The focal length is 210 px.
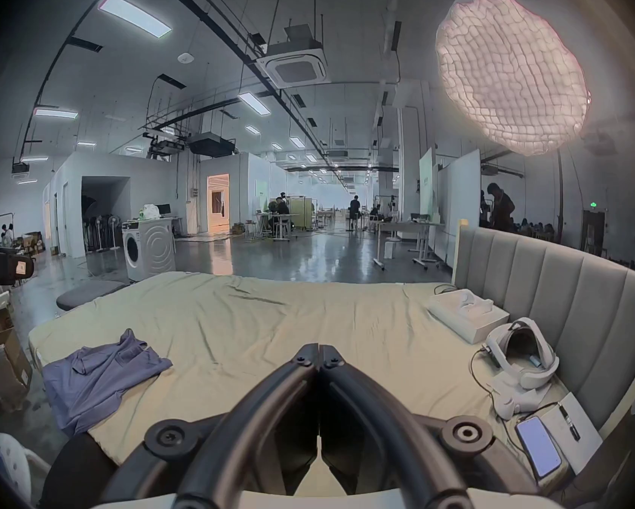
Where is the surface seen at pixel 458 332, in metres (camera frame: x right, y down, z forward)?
(0.498, 0.273, 0.622)

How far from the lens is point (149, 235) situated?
222.1cm

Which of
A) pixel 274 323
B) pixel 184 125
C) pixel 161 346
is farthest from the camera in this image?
pixel 184 125

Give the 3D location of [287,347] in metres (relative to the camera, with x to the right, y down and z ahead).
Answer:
(-0.090, 0.282, 0.612)

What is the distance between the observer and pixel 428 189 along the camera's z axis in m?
3.68

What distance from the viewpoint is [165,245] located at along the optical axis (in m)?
2.50

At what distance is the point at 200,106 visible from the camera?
5.20 meters

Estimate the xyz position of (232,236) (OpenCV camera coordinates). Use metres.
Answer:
(-2.817, -0.598, 6.758)

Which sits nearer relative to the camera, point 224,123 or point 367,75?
point 367,75

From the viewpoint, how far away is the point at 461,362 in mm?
484

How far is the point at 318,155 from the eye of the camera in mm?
7424

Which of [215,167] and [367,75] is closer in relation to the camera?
[367,75]

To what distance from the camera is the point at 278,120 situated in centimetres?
660.9

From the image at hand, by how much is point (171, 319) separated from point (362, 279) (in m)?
2.42

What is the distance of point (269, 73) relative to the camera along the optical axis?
272.5 centimetres

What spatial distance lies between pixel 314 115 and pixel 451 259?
22.703 ft

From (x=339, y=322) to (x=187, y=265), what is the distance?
144.91 inches

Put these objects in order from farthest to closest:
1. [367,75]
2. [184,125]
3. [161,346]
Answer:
1. [184,125]
2. [367,75]
3. [161,346]

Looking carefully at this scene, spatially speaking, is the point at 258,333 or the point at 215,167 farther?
the point at 215,167

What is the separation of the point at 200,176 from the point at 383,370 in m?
8.84

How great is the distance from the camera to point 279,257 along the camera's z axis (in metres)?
4.16

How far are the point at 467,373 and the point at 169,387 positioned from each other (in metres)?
0.78

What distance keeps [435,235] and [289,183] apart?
212.77 inches
